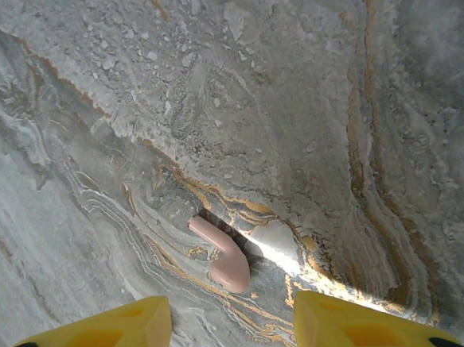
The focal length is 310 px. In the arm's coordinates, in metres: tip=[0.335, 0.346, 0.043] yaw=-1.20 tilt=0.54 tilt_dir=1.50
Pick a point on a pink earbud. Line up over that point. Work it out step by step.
Pink earbud: pixel (223, 257)
Spot straight below the gripper: (263, 271)
Error right in the image ≈ -0.015 m
Error up in the image ≈ 0.003 m
Image right, in the arm's axes = (cos(yaw), sin(yaw)) = (cos(-1.20), sin(-1.20)) = (0.362, -0.932)
Image up, in the arm's axes = (-sin(yaw), cos(yaw)) = (0.932, 0.362)
Move = error right × image right + error up × image up = -0.015 × (0.362, -0.932) + 0.003 × (0.932, 0.362) = (-0.003, 0.015) m
Goal = tip + move = (0.335, 0.346) + (-0.003, 0.015) = (0.332, 0.361) m
Length of the move = √((-0.003)² + 0.015²) = 0.015 m
Already lined up (within 0.02 m)? 0.015 < 0.02, so yes
